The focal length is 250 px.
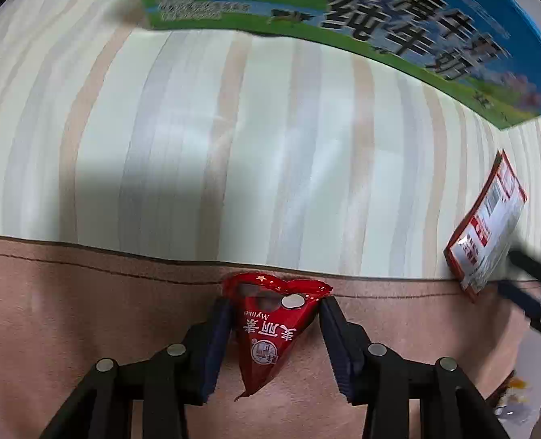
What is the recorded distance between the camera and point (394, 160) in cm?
15.7

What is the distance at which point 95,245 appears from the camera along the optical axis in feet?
0.44

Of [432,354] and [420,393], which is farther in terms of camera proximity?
[432,354]

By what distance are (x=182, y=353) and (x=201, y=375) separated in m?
0.01

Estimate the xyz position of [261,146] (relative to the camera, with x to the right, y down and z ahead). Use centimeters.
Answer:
(-0.5, -4.4, 14.8)

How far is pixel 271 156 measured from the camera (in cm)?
14.9

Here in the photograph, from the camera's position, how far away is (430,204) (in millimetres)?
161

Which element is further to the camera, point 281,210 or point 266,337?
point 281,210

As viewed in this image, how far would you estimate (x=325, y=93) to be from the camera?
15.3 centimetres

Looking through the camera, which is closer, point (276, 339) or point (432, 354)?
point (276, 339)

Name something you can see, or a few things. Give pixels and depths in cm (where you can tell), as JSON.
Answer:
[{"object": "blue-and-green milk carton box", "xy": [352, 24]}, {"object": "table", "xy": [199, 145], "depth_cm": 14.2}, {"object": "small red triangular snack packet", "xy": [271, 327], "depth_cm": 9.9}]

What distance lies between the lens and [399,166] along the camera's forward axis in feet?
0.52

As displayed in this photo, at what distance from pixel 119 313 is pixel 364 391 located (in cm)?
14.8

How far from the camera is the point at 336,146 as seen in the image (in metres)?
0.15

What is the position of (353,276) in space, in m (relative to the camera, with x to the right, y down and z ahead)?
(0.054, 0.037, 0.154)

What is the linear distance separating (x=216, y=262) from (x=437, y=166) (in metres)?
0.18

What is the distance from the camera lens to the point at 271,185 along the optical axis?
5.84 inches

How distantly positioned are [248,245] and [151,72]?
139 mm
